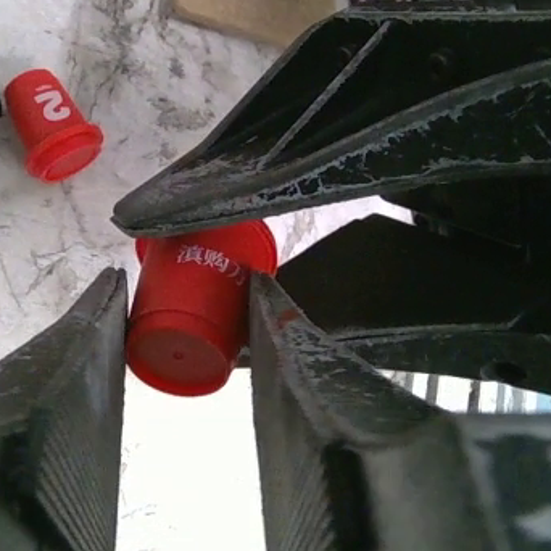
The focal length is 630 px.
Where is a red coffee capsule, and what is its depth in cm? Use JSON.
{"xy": [60, 140], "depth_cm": 26.0}
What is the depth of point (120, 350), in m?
0.101
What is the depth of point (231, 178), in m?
0.141
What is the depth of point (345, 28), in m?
0.164
